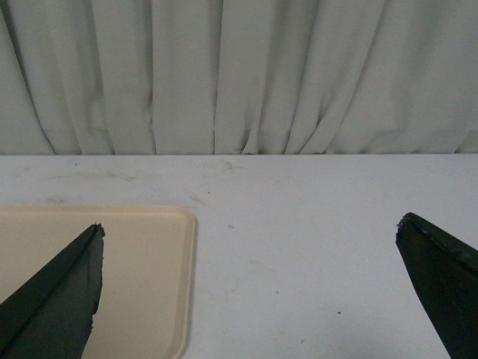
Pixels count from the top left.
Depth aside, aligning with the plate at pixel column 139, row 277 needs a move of 8.5 centimetres to the left and 26.2 centimetres down.
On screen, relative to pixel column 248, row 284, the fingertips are higher.
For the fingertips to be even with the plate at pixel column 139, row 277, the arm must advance 20.0 centimetres.
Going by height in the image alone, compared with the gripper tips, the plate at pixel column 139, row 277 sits lower.
